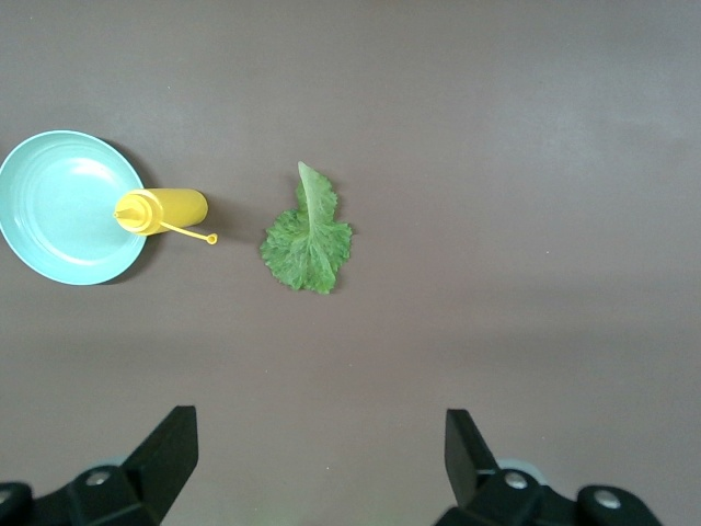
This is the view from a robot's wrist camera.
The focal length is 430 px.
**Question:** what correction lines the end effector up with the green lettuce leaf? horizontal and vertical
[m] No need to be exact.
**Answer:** The offset is 0.04 m to the left and 0.06 m up.

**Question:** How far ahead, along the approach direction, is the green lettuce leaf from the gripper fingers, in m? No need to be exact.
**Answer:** Close to 0.40 m.

